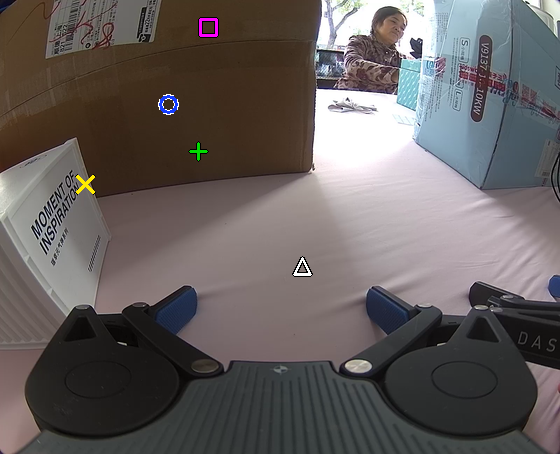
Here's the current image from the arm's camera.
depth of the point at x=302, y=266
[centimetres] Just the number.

17.7

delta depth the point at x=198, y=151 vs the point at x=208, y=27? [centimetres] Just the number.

7.8

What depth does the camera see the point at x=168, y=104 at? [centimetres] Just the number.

20.9

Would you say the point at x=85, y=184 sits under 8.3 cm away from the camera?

No

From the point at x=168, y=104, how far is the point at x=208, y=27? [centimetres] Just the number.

8.1

